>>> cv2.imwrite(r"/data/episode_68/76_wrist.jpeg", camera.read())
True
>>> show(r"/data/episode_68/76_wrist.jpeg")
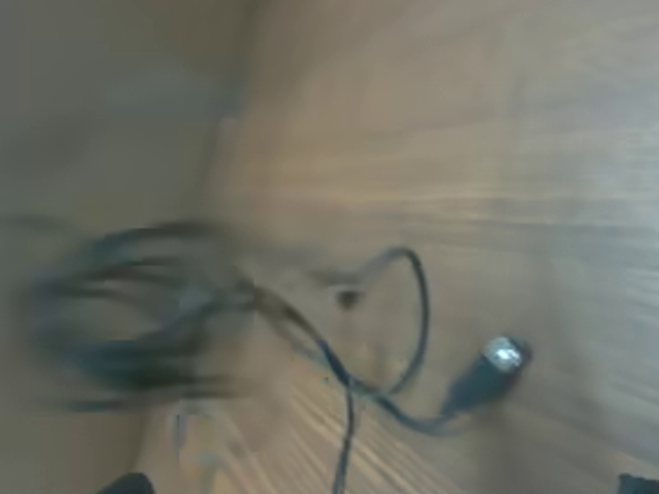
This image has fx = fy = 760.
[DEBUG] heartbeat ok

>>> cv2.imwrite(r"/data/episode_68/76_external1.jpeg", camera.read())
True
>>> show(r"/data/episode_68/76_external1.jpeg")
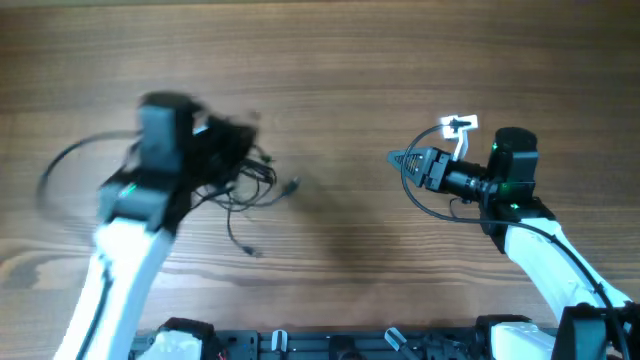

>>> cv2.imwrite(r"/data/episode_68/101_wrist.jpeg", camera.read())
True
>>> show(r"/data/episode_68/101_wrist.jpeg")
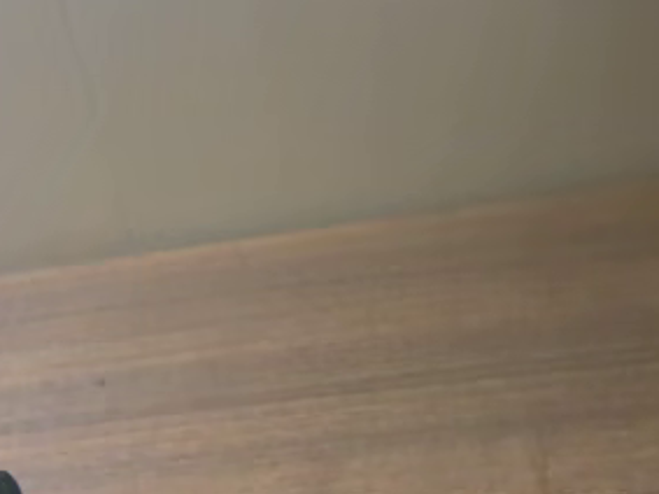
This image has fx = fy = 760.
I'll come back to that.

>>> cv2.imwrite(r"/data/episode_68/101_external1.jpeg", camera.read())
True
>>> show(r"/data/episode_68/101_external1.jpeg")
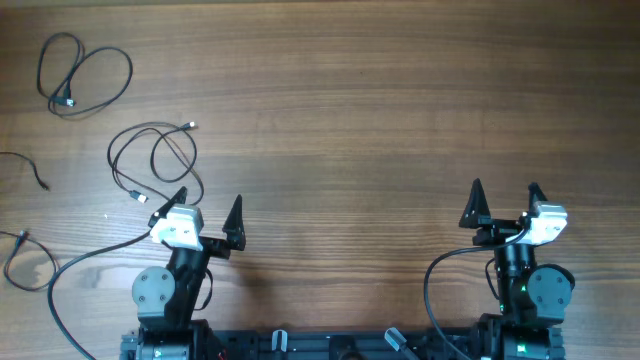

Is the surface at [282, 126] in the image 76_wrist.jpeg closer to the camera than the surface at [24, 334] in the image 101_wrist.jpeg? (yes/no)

no

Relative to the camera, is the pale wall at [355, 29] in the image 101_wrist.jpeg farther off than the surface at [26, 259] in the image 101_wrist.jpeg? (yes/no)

no

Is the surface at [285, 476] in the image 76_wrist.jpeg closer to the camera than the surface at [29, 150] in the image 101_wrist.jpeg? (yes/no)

yes

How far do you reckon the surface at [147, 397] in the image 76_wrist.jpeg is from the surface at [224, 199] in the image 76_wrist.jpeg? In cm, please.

29.7 centimeters

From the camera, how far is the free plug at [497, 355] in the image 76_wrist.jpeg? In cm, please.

32.9 centimeters

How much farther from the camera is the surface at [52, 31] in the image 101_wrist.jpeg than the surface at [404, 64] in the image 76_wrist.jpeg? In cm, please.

9.6 centimeters

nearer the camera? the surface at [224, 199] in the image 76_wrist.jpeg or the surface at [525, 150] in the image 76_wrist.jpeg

the surface at [525, 150] in the image 76_wrist.jpeg

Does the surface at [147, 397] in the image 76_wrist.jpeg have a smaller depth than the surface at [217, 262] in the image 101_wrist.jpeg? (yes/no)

no

